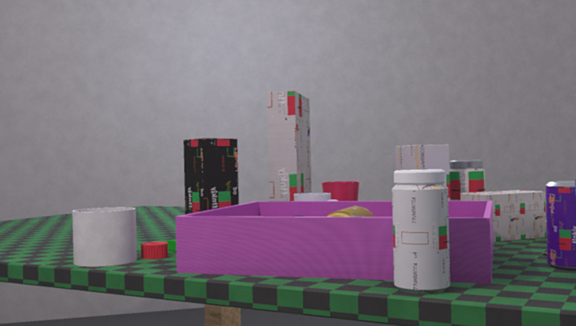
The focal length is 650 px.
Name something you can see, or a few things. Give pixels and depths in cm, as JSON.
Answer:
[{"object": "mug", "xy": [104, 236], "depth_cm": 93.7}, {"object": "gear", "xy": [154, 250], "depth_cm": 99.4}, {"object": "box", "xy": [210, 174], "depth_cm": 115.6}, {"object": "jar", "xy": [420, 231], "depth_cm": 68.8}]

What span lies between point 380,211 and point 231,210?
24.6cm

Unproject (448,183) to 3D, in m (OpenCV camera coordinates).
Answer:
(0.283, 0.035, 1.146)

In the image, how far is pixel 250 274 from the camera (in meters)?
0.834

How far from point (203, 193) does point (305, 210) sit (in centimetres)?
18.4

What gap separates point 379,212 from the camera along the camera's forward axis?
3.530ft

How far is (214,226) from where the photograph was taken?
0.848 meters

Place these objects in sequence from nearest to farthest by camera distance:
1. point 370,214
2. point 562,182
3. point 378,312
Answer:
1. point 378,312
2. point 562,182
3. point 370,214

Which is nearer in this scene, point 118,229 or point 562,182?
point 562,182

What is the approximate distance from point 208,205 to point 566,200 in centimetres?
59.7

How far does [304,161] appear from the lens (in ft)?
4.353

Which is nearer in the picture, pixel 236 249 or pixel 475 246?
pixel 475 246

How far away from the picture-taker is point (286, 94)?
1.237m

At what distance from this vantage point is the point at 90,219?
93.6 centimetres

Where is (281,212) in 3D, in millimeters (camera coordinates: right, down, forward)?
(-11, 87, 1129)

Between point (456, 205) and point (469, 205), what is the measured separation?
1.9 centimetres

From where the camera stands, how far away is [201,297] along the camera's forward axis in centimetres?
80.8

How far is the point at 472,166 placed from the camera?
119.0 centimetres
